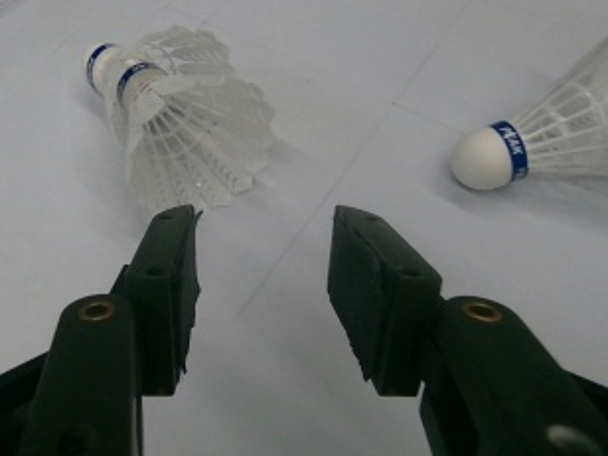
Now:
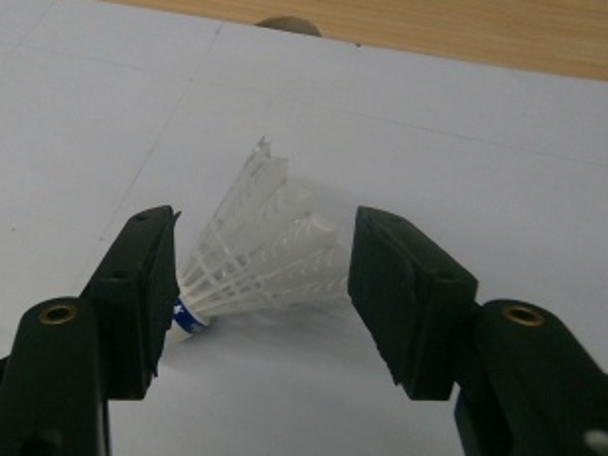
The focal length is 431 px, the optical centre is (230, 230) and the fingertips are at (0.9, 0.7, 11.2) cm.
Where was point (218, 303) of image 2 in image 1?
[552, 153]
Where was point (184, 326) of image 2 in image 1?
[514, 168]
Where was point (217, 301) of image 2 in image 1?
[553, 151]
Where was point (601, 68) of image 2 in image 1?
out of view
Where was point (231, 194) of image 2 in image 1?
[598, 57]
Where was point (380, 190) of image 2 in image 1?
out of view
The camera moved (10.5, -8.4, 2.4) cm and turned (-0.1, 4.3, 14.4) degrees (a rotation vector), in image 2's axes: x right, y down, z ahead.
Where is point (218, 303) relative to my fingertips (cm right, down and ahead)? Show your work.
Match in image 1: (552, 153)
Lens distortion: small
With the camera's turn undone = (552, 153) rotated by (0.1, -4.3, -14.4) degrees = (477, 86)
Shift in x = 477 - 218 = 259 px
Pixels from centre = 477 - 230 = 247 px
Depth = (focal length × move right - pixels from centre × move ahead) / shift = (431 × 10.5 - 247 × 2.4) / 259 = (4525.5 - 592.8) / 259 = 3932.7 / 259 = 15.2 cm
Right of the camera = (x - centre x) × depth / focal length = (218 - 230) × 15.2 / 431 = -0.4 cm
Down from the camera = (y - centre y) × depth / focal length = (303 - 230) × 15.2 / 431 = 2.6 cm
From the fingertips = (right, down, depth) - fingertips = (-0.4, 2.6, 15.2) - (0.9, 0.7, 11.2) = (-1.3, 1.9, 4.0) cm
If I closed now, would that point be between the fingertips? no
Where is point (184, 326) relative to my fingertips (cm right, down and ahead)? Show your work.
Match in image 1: (514, 168)
Lens distortion: small
With the camera's turn undone = (514, 168) rotated by (0.1, -4.3, -14.4) degrees = (447, 108)
Shift in x = 447 - 184 = 263 px
Pixels from centre = 447 - 230 = 217 px
Depth = (focal length × move right - pixels from centre × move ahead) / shift = (431 × 10.5 - 217 × 2.4) / 263 = (4525.5 - 520.8) / 263 = 4004.7 / 263 = 15.2 cm
Right of the camera = (x - centre x) × depth / focal length = (184 - 230) × 15.2 / 431 = -1.6 cm
Down from the camera = (y - centre y) × depth / focal length = (326 - 230) × 15.2 / 431 = 3.4 cm
From the fingertips = (right, down, depth) - fingertips = (-1.6, 3.4, 15.2) - (0.9, 0.7, 11.2) = (-2.5, 2.7, 4.0) cm
If I closed now, would that point be between the fingertips? no
